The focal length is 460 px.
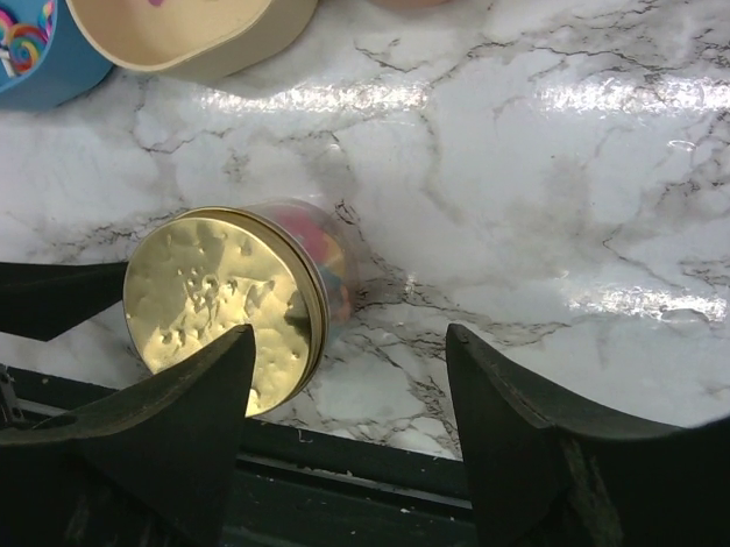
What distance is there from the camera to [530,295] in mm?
208

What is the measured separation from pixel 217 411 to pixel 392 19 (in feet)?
0.57

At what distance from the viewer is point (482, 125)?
197 millimetres

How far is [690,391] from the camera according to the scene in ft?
0.66

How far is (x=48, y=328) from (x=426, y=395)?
0.20 meters

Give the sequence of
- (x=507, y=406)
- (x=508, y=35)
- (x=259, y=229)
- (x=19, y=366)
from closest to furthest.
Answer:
(x=507, y=406) → (x=259, y=229) → (x=508, y=35) → (x=19, y=366)

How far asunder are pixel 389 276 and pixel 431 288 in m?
0.02

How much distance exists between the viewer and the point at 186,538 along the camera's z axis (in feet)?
0.30

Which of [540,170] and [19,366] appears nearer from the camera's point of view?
[540,170]

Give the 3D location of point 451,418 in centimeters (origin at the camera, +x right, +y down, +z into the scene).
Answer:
(4.4, 7.4, 23.2)

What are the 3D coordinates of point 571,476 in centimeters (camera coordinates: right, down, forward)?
(2.8, 2.8, 6.1)

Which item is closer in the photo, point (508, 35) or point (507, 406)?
point (507, 406)

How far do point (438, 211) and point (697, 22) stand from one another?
11.9cm

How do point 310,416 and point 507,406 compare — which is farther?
point 310,416

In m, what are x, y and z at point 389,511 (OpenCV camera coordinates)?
(0.014, 0.135, 0.257)

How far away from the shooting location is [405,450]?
0.24 metres

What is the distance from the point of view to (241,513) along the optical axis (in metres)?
0.28

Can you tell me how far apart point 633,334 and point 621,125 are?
0.297ft

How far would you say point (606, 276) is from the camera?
0.20 meters

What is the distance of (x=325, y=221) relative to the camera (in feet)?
0.71

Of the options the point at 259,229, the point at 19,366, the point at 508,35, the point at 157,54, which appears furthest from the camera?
the point at 19,366

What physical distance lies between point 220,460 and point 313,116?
158mm

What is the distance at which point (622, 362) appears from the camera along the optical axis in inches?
8.06
